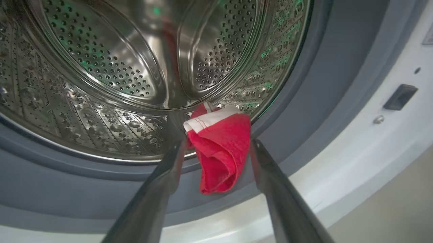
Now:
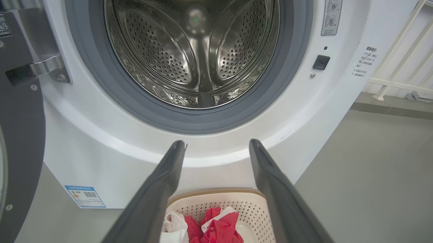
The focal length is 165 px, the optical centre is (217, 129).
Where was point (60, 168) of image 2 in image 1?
out of view
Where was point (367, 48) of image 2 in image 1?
out of view
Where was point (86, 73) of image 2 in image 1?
out of view
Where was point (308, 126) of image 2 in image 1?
[348, 196]
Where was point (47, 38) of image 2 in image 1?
out of view
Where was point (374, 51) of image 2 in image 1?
out of view
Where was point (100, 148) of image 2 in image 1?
out of view
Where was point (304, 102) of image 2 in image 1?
[348, 162]
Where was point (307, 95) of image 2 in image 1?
[357, 151]
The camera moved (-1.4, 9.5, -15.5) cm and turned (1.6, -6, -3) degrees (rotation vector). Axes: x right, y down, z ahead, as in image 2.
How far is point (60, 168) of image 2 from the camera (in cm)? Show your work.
Same point in image 1: out of view, so can't triangulate
Estimated depth: about 32.9 cm
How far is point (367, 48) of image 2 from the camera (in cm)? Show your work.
Same point in image 1: out of view, so can't triangulate
Estimated depth: about 22.8 cm
